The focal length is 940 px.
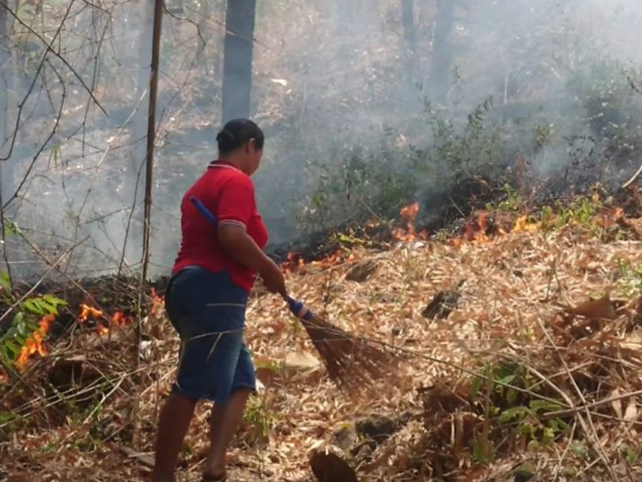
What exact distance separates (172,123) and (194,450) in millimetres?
11988

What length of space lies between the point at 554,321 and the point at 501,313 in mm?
556

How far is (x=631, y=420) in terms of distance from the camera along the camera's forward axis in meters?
3.86

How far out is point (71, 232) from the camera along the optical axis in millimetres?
10233

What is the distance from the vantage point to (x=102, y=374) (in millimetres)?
5324

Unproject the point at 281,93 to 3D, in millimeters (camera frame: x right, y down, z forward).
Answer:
(-727, -2688, 17119)

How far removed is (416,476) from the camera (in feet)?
14.3

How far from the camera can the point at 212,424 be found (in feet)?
14.5

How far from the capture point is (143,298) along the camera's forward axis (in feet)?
18.9

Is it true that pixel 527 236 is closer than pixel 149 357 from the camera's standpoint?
No

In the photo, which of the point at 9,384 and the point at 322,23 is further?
the point at 322,23

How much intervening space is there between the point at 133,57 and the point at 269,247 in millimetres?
8943

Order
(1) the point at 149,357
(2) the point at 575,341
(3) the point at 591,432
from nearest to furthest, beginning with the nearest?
(3) the point at 591,432
(2) the point at 575,341
(1) the point at 149,357

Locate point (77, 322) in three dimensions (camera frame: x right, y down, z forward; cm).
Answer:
(-157, 52, 607)

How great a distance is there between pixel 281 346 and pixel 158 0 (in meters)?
2.54

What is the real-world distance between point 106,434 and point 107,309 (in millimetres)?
1542

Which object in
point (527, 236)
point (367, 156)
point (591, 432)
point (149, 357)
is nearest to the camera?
point (591, 432)

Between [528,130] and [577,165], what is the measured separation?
4.50 feet

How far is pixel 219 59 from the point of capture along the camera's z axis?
721 inches

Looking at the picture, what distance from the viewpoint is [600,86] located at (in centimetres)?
1069

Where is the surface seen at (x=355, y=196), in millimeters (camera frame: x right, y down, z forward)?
(383, -488, 10394)

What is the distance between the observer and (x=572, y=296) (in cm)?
556

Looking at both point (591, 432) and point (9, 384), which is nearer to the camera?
point (591, 432)
